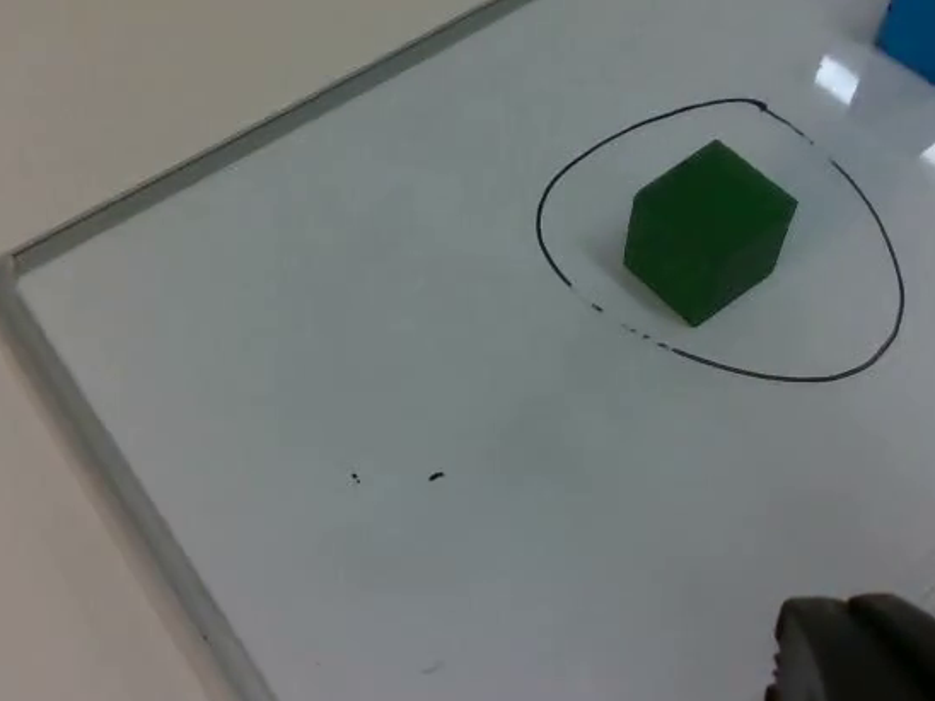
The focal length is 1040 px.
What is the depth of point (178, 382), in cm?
48.1
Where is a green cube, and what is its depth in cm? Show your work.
Location: (710, 220)
Edges: (652, 290), (758, 173)
Apparent size = sqrt((758 - 652)^2 + (290 - 173)^2) = 158 px
Real size: about 6.8 cm
Depth = focal length * real size / apparent size = 1040 * 6.8 / 158 = 44.8 cm
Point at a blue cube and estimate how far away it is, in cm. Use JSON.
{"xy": [927, 33], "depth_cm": 53.6}
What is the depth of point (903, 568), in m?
0.414
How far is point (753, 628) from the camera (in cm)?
40.5
